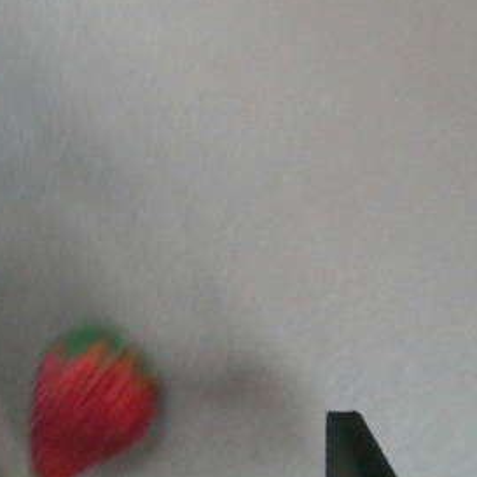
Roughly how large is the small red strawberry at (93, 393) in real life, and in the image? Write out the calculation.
Physical size ≈ 3.5 cm
Edges: (29, 431), (145, 363)
Size in the image = √((145 - 29)² + (431 - 363)²) = 134 px
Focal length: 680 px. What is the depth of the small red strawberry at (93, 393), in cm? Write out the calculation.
Depth = focal length × physical size / size in the image = 680 × 3.5 / 134 = 17.8 cm
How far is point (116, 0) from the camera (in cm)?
21.5
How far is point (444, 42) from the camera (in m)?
0.213
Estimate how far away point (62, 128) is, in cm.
20.5
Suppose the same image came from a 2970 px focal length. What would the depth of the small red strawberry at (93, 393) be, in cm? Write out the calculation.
Depth = focal length × physical size / size in the image = 2970 × 3.5 / 134 = 77.6 cm
